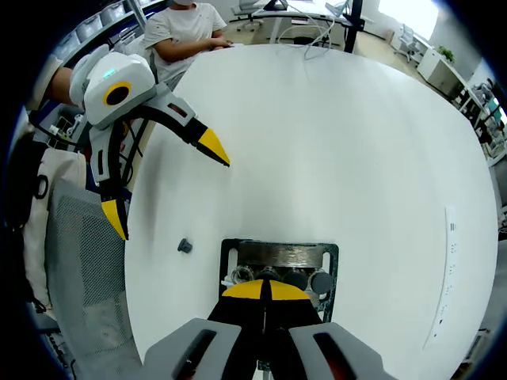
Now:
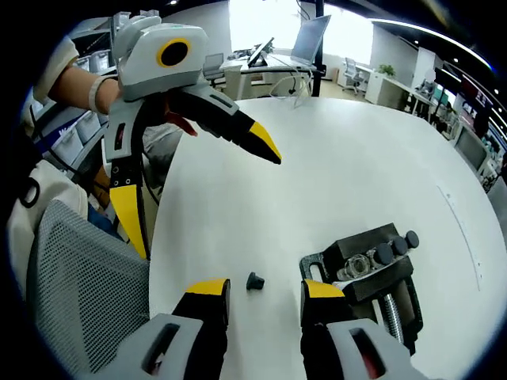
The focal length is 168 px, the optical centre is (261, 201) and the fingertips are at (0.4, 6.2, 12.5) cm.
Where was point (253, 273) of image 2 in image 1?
[184, 239]
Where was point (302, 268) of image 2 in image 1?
[222, 248]
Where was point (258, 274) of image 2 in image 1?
[189, 240]
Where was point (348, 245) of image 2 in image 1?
[249, 252]
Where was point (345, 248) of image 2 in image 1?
[244, 253]
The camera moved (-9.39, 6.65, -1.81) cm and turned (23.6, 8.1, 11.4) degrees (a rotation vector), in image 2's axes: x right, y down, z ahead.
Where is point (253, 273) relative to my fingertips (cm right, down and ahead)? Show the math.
Match in image 1: (184, 239)
Lens distortion: too large to triangulate
Depth ≈ 15.5 cm
Right of the camera ≈ -0.9 cm
Down from the camera ≈ 7.2 cm
From the fingertips = (right, down, depth) − fingertips = (-0.9, 7.2, 15.5) − (0.4, 6.2, 12.5) = (-1.3, 1.0, 3.0) cm
Is that point where the fingertips would close? no
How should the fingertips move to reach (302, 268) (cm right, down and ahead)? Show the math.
Match in image 1: (222, 248)
Lens distortion: small
Corrected for the turn = (222, 248) rotated by (-23.6, -8.1, -11.4) degrees = (204, 356)
Shift in x = 204 − 302 = -98 px
Pixels from centre = 204 − 261 = -57 px
Depth = (focal length × move right − pixels from centre × move ahead) / shift = (168 × (-9.39) − (-57) × (-1.81)) / (-98) = (-1577.52 − 103.17) / (-98) = -1680.69 / (-98) = 17.1 cm
Right of the camera ≈ 4.4 cm
Down from the camera ≈ 7.5 cm
From the fingertips = (right, down, depth) − fingertips = (4.4, 7.5, 17.1) − (0.4, 6.2, 12.5) = (4.0, 1.3, 4.6) cm
Is that point where the fingertips would close? no
